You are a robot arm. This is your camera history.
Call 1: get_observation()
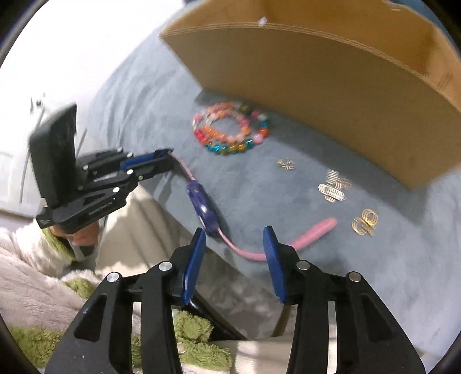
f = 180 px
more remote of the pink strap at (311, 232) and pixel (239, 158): pixel (239, 158)
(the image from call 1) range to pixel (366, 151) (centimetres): 13.4
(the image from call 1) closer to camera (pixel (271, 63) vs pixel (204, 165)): pixel (271, 63)
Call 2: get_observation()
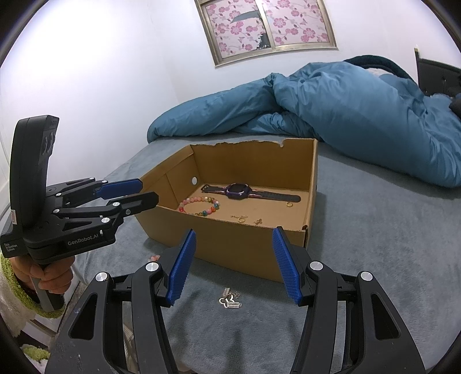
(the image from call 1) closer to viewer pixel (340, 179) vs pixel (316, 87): pixel (316, 87)
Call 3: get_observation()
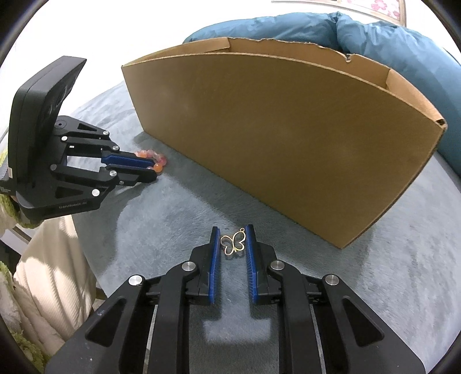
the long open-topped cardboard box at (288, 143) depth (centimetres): 8.5
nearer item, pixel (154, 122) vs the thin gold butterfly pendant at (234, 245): thin gold butterfly pendant at (234, 245)
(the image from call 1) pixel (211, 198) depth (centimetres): 18.8
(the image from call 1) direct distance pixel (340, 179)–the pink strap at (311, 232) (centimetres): 5.6
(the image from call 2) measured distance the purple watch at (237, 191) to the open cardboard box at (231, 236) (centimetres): 20.2
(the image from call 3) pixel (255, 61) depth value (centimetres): 6.1
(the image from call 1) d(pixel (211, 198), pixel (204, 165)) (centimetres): 4.0
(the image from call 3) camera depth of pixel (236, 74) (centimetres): 7.3
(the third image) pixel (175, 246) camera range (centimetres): 12.6
